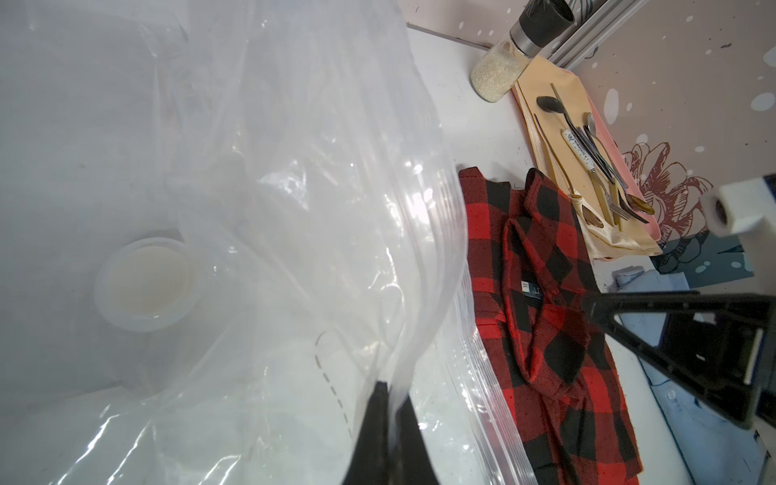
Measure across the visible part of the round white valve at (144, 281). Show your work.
Real span ≈ 5.7 cm
Edge pixels: (126, 245), (168, 326)
Apparent span = √((168 - 126)² + (326 - 245)²) = 91 px
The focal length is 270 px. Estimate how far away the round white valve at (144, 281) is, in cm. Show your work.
Depth = focal length · real span / apparent span = 270 · 5.7 / 91 = 16.9 cm
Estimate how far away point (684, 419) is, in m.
0.357
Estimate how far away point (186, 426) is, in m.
0.159
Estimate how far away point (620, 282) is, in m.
0.420
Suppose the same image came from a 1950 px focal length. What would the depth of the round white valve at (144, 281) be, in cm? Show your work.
Depth = focal length · real span / apparent span = 1950 · 5.7 / 91 = 122.1 cm
